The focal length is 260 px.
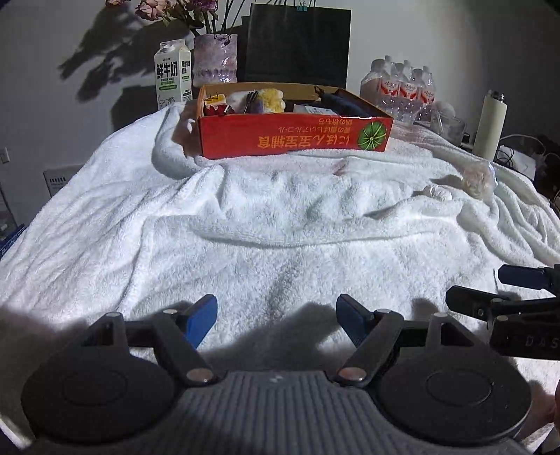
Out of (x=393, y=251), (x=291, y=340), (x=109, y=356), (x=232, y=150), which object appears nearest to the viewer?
(x=109, y=356)

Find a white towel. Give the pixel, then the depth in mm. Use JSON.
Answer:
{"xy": [266, 224], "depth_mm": 244}

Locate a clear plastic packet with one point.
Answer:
(478, 180)

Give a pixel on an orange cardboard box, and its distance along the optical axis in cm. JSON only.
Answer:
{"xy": [294, 135], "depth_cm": 37.4}

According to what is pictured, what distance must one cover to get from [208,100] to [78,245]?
0.35m

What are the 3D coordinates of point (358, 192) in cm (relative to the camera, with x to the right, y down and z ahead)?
(8.9, -4.7, 27.6)

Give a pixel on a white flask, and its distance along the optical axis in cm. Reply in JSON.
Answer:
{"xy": [490, 124], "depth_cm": 42.1}

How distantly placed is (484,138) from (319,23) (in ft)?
1.58

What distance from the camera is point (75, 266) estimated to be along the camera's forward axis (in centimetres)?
16.7

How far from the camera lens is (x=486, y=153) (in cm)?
45.9

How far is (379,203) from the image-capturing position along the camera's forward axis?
0.28 m

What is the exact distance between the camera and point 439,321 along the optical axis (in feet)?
0.27

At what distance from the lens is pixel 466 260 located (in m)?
0.20

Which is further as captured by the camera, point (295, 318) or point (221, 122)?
point (221, 122)

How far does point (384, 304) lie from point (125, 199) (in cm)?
27.8

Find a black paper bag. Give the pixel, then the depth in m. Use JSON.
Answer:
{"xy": [298, 46], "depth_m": 0.509}

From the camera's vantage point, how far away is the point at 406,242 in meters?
0.23

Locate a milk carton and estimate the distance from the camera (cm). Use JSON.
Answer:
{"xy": [173, 72], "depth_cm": 49.2}

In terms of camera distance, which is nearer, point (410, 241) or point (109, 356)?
point (109, 356)

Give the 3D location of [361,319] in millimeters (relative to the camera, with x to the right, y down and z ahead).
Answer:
(37, 37, 108)

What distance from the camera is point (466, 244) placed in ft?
0.75

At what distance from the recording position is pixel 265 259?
0.21 meters

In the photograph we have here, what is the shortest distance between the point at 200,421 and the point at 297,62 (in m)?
0.67
